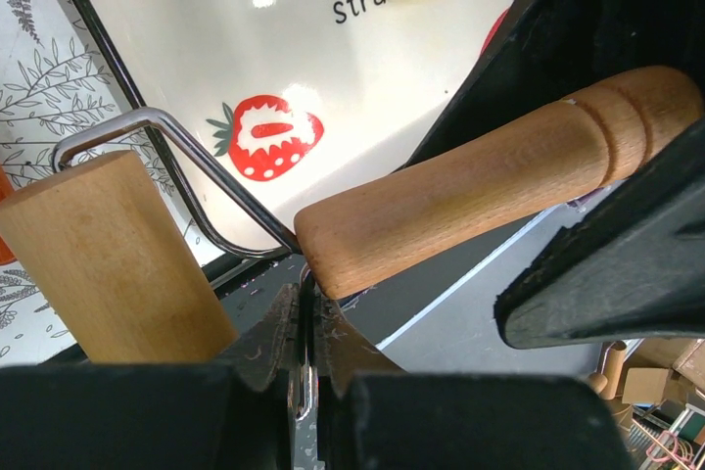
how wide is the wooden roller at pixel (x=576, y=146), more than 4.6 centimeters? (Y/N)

N

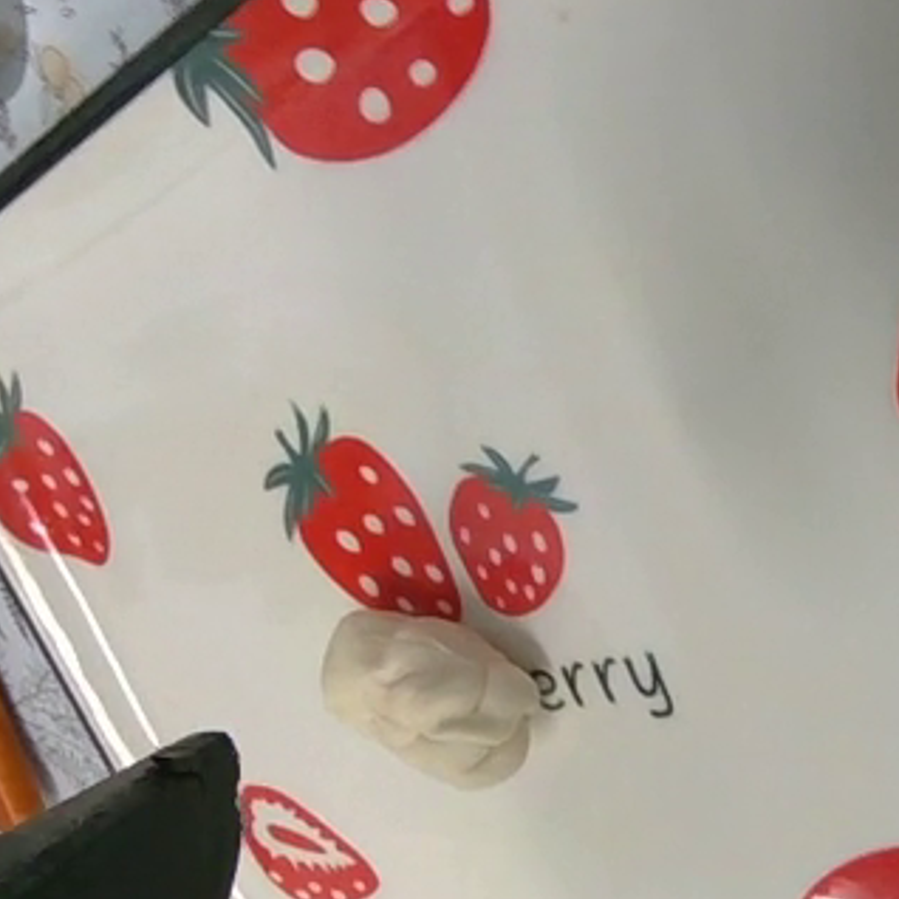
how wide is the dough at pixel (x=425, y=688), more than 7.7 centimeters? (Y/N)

N

